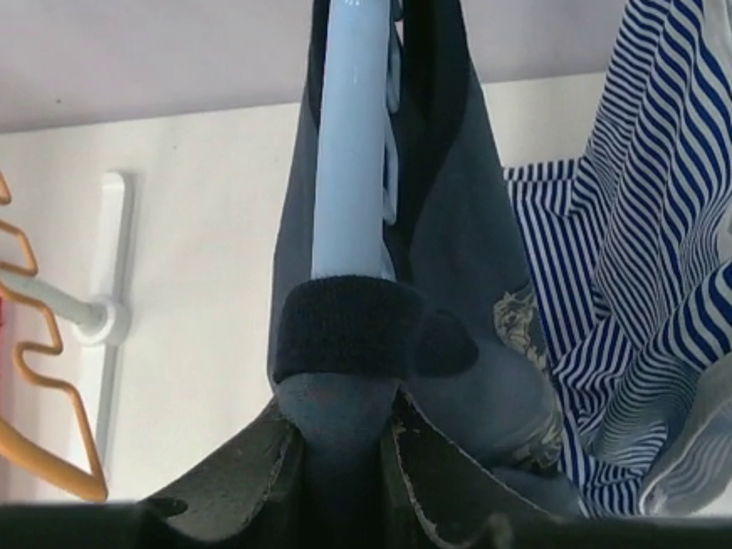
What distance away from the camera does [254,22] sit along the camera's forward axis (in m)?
0.662

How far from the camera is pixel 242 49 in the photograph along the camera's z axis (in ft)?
2.299

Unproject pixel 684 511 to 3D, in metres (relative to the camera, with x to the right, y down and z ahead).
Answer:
(0.133, 0.099, 0.271)

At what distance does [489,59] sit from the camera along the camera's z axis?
68.9 centimetres

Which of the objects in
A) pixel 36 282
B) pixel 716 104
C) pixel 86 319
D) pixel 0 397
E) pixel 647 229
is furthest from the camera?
pixel 0 397

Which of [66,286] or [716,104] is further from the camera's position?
[66,286]

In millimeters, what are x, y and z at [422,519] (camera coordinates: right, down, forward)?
(6, 26, 69)

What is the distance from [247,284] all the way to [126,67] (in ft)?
0.939

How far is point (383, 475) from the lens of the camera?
0.091 metres

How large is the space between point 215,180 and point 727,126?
0.580 m

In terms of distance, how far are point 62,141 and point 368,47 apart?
33.05 inches

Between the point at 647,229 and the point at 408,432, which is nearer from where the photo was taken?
the point at 408,432

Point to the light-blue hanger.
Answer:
(355, 96)

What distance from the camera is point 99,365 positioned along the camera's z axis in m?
0.697

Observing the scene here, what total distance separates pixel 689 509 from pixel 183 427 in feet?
1.688

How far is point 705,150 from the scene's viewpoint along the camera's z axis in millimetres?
312

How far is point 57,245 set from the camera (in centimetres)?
79.3

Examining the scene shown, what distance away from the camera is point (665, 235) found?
0.361 meters
